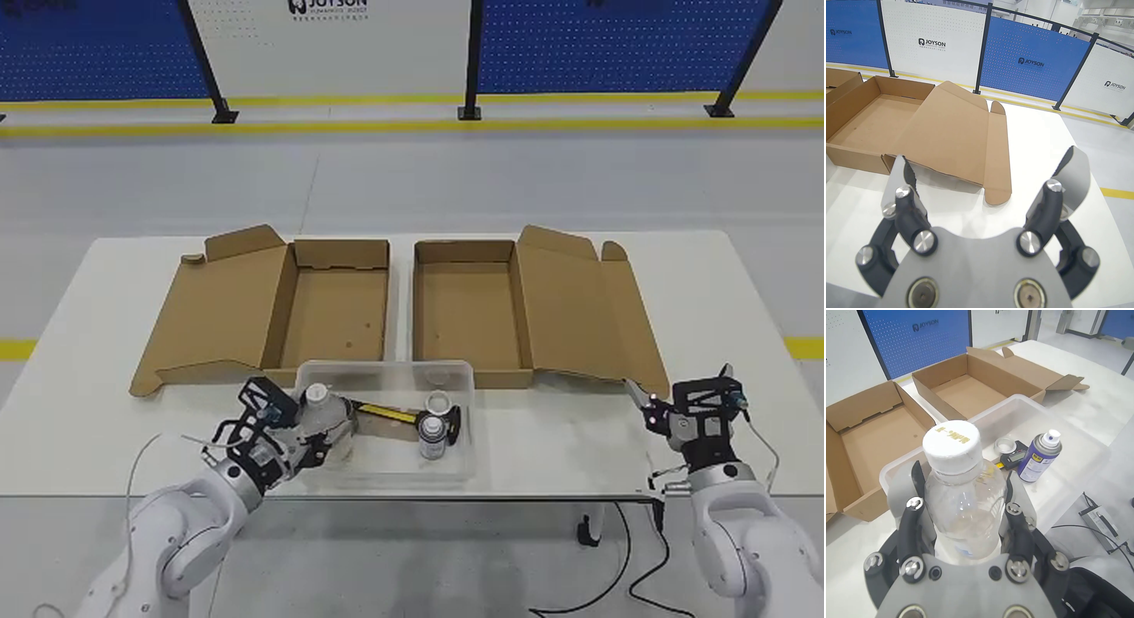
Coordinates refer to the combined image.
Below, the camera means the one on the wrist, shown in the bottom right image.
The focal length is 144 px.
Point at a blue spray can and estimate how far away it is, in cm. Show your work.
Pixel: (1040, 458)
Edge pixels: (1029, 446), (1050, 464)
Apparent size = √((1050 - 1029)² + (464 - 446)²) = 28 px
Real size ≈ 4.3 cm
Distance = focal length · real size / apparent size = 144 · 4.3 / 28 = 22.1 cm
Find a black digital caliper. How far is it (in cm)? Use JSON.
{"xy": [1016, 456], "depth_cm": 29.9}
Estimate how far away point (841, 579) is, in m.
0.21
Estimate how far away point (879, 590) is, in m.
0.06
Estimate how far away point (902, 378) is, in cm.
215.6
